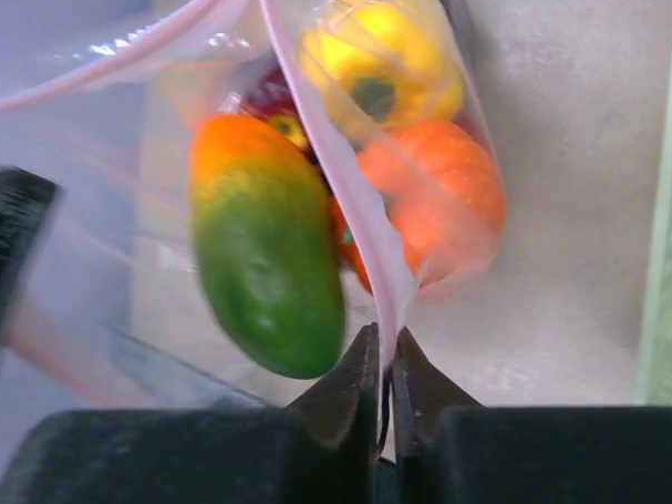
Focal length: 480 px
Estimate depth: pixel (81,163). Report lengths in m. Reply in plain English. The camera sees pixel (81,163) at a depth of 0.550 metres.
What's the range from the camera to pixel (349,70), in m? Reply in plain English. In camera coordinates, pixel (349,70) has a depth of 0.211 metres.
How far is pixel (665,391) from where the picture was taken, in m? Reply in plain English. The camera sees pixel (665,391) at a depth of 0.260 metres.
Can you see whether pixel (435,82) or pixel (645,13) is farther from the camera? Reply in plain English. Of pixel (435,82) and pixel (645,13), the one sitting further away is pixel (645,13).
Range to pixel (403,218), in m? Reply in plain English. The depth of pixel (403,218) is 0.185 metres.
